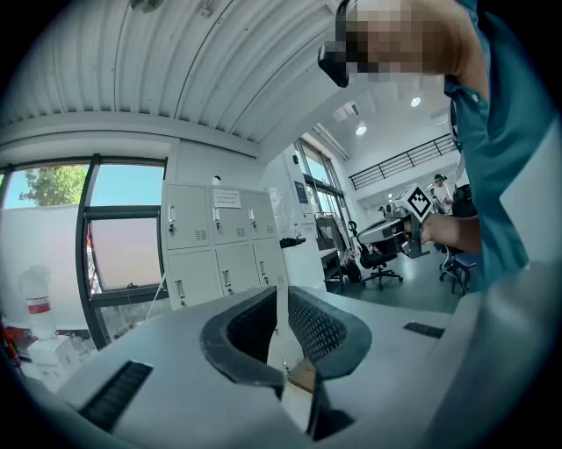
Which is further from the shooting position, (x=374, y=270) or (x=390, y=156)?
(x=390, y=156)

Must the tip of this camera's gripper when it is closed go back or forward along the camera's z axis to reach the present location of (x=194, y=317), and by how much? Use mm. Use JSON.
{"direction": "back", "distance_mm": 49}

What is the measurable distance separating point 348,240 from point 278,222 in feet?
6.95

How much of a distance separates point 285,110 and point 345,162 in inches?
233.79

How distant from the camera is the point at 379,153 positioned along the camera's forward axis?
4902 millimetres

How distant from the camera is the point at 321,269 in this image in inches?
60.52

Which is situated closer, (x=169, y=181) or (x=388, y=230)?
(x=388, y=230)

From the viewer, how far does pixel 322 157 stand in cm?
550.9

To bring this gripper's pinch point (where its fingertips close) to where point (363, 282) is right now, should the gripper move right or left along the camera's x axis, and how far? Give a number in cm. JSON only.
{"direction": "right", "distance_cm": 149.1}

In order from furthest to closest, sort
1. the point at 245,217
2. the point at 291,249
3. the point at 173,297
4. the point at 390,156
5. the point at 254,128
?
1. the point at 390,156
2. the point at 254,128
3. the point at 291,249
4. the point at 245,217
5. the point at 173,297

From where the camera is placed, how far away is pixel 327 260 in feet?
6.26

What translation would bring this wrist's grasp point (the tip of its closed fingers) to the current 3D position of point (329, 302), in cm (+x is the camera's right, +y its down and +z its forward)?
(2.3, -0.2, -3.5)

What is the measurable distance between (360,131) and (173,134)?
7.08 m

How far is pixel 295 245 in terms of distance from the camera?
132.4cm

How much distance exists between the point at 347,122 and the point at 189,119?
6.17m

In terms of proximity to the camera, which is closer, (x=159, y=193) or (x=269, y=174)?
(x=159, y=193)

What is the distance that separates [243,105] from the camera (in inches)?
50.37

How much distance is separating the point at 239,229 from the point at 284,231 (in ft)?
1.91

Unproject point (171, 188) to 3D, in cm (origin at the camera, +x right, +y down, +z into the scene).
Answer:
(-73.1, -22.6, 71.8)

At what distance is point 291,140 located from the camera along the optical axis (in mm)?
1733

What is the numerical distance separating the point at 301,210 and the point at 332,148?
4997 mm

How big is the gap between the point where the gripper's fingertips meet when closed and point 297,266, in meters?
1.25

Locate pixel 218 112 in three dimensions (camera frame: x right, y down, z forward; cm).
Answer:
(-78.7, -137.1, 126.7)

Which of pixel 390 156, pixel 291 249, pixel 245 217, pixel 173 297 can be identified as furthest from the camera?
pixel 390 156

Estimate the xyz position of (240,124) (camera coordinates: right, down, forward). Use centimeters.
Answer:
(-57.6, -137.5, 154.4)

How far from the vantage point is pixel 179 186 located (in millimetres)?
758

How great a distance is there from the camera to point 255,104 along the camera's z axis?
1.31 meters
